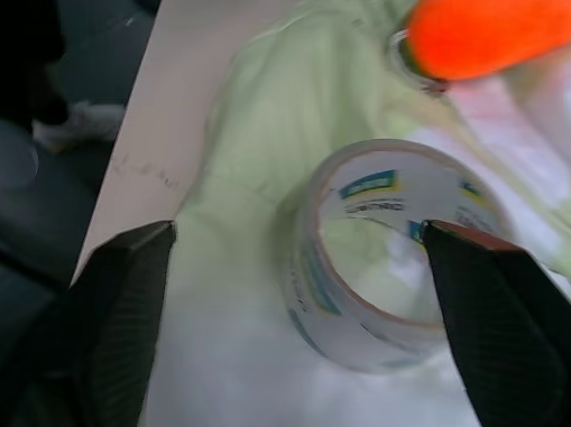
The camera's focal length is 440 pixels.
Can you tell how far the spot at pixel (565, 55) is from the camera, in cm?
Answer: 23.0 cm.
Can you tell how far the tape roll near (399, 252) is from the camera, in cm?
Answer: 20.0 cm.
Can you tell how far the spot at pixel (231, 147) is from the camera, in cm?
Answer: 21.7 cm.
